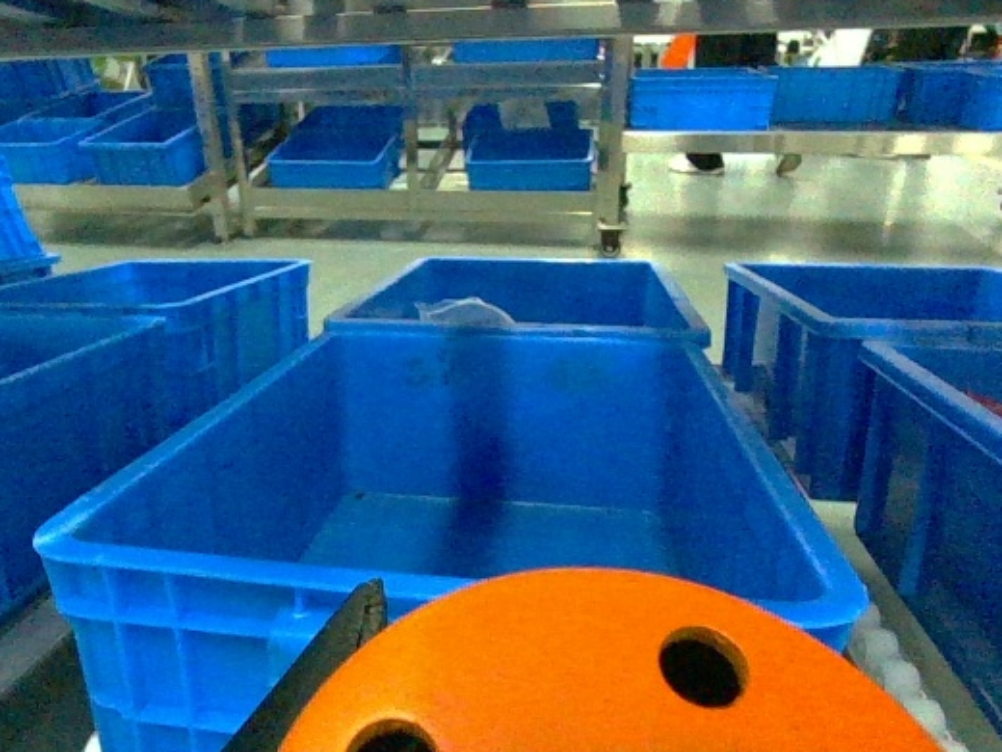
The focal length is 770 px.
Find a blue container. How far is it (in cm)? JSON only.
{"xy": [432, 463], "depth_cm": 71.3}
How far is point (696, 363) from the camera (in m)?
0.59
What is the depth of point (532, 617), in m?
0.08
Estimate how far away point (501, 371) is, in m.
0.68
